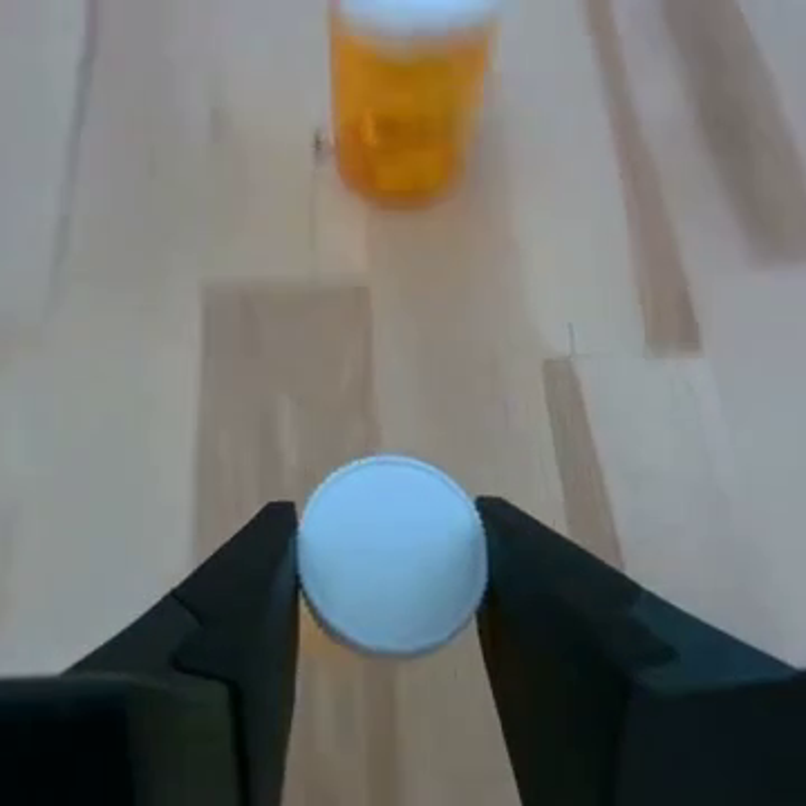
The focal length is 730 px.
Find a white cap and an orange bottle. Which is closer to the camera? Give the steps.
White cap: pixel (390, 527), depth: about 9.7 cm
Orange bottle: pixel (410, 45), depth: about 16.0 cm
Depths: 9.7 < 16.0
Answer: white cap
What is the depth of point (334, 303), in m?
0.202
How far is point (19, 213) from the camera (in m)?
0.216
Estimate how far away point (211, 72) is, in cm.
23.7
